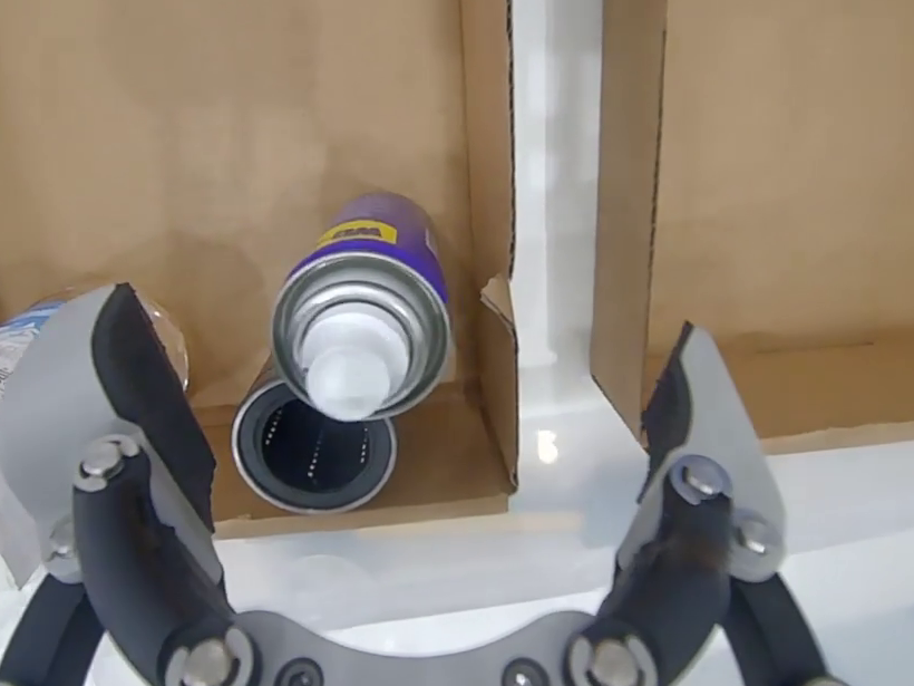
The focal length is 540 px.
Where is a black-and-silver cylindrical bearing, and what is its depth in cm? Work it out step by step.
Location: (311, 455)
Edge pixels: (233, 425), (386, 483)
Size in pixels = √((386 − 233)² + (483 − 425)²) = 164 px
Real size ≈ 5.0 cm
Distance = focal length × real size ÷ size in pixels = 540 × 5.0 ÷ 164 = 16.5 cm
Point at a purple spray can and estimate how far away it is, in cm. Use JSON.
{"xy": [366, 308], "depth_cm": 11.3}
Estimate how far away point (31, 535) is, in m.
0.125
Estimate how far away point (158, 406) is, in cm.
10.4
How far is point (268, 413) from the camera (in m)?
0.160
